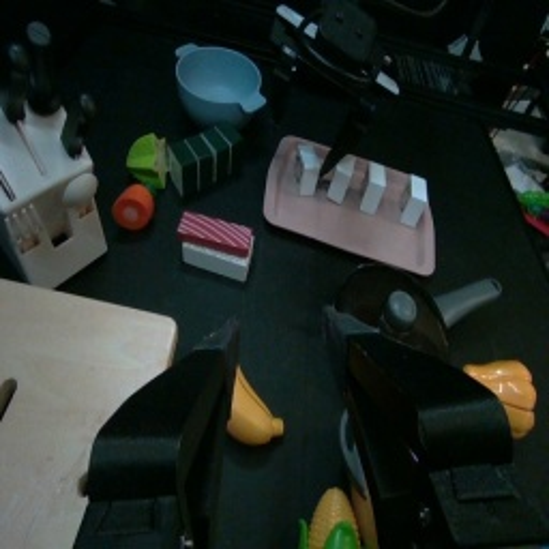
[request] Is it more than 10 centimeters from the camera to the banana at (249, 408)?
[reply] yes
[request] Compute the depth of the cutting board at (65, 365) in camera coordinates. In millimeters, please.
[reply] It's 197 millimeters away.
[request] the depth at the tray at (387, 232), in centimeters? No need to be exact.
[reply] Depth: 51 centimeters.
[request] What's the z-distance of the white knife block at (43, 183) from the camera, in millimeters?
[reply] 282 millimeters, roughly.
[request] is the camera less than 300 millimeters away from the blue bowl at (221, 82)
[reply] no
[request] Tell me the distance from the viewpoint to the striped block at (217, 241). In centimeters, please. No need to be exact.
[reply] I'd say 38 centimeters.
